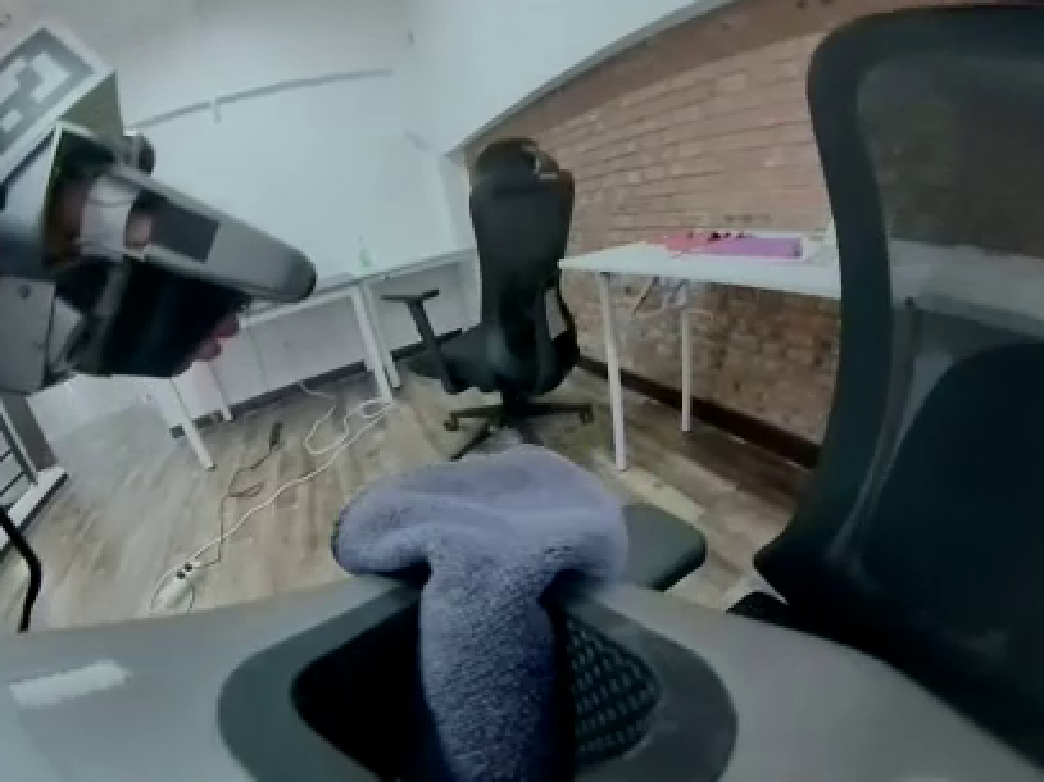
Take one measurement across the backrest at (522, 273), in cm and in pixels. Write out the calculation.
Physical size ≈ 65.3 cm
Opposite edges: (521, 167), (525, 390)
Apparent size = √((525 − 521)² + (390 − 167)²) = 223 px
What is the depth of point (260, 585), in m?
1.071
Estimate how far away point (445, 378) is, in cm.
126.3
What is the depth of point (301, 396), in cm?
260.6
